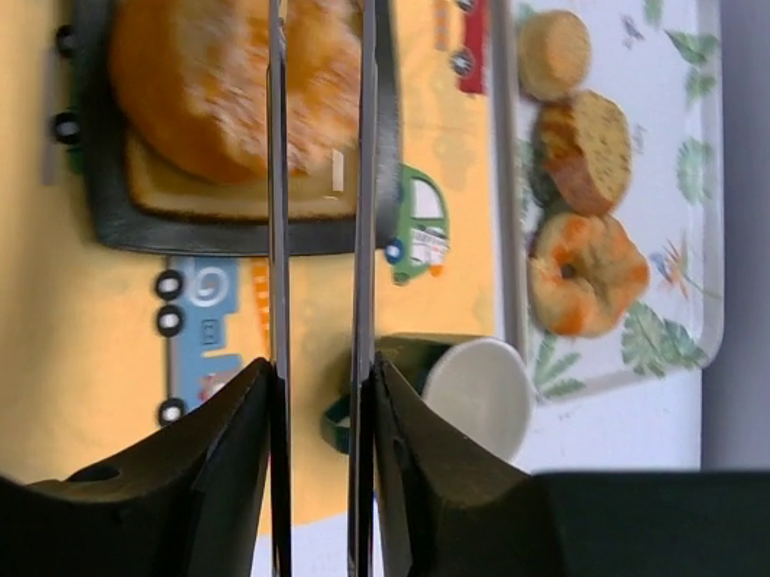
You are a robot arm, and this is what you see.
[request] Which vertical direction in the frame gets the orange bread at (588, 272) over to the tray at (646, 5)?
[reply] up
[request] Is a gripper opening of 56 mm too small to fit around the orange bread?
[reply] Yes
